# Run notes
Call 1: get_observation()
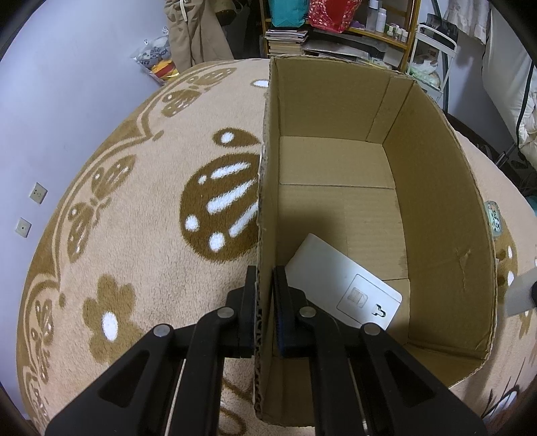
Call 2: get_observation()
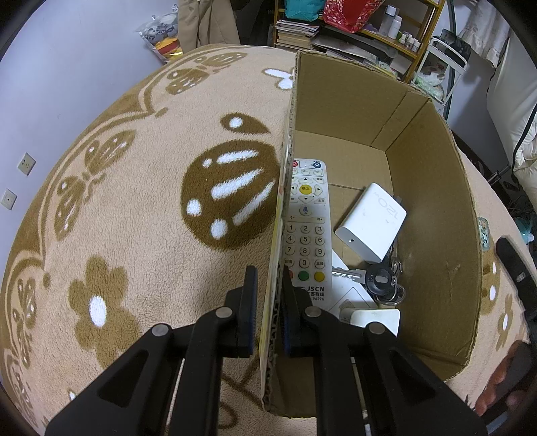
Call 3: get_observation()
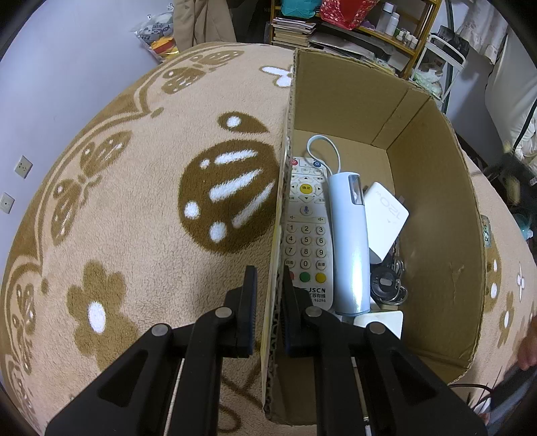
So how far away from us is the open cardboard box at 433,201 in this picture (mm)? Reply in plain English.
From the viewpoint of this photo, the open cardboard box at 433,201 is 142 mm away.
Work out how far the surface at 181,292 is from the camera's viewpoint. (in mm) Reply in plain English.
Relative to the camera, the surface at 181,292 sits at a depth of 165 mm.
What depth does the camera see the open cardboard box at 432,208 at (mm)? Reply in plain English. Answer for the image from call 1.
The open cardboard box at 432,208 appears at a camera distance of 134 mm.
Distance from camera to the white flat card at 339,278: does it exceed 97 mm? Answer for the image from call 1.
Yep
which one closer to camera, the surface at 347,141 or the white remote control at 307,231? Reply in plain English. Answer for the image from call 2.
Of the surface at 347,141 and the white remote control at 307,231, the lower depth value goes to the white remote control at 307,231.
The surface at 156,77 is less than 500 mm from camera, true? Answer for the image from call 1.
Nope
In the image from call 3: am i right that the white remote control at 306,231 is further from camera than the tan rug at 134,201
Nope
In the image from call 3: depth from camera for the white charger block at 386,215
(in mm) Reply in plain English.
The white charger block at 386,215 has a depth from the camera of 169 mm.
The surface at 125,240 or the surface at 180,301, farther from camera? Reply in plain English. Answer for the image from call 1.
Between the surface at 125,240 and the surface at 180,301, the one lying at greater depth is the surface at 125,240.
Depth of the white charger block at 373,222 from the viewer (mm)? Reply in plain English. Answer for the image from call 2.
The camera sees the white charger block at 373,222 at a depth of 171 mm.
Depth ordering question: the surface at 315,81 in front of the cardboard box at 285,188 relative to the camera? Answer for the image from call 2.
Nope
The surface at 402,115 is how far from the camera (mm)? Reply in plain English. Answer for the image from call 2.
The distance from the camera to the surface at 402,115 comes out to 166 mm.
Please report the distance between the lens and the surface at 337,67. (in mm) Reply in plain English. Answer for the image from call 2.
The range from the camera to the surface at 337,67 is 136 mm.
